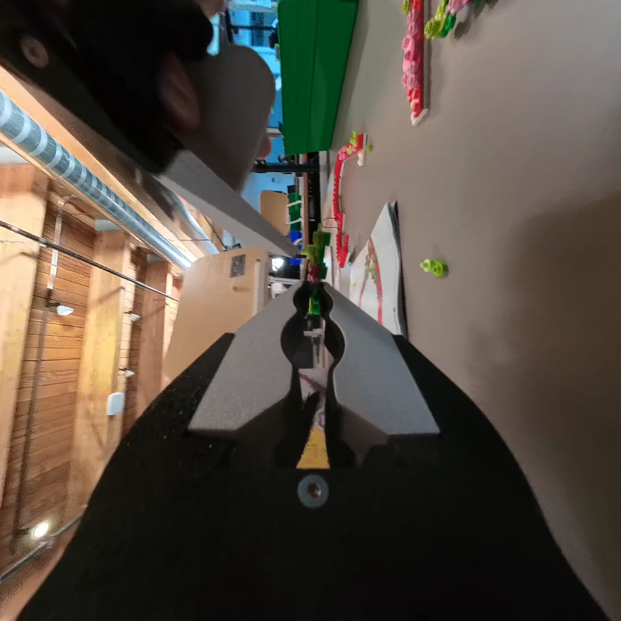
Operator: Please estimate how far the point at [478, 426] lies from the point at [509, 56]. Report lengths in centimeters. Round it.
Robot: 14
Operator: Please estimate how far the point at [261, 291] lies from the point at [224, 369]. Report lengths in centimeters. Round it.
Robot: 52
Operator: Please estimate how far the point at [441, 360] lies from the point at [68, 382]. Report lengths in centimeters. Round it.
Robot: 409
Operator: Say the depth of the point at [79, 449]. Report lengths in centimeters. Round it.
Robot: 302
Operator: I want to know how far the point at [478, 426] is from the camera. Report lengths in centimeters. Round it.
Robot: 7
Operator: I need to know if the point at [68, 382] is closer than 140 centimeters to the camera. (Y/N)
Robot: N
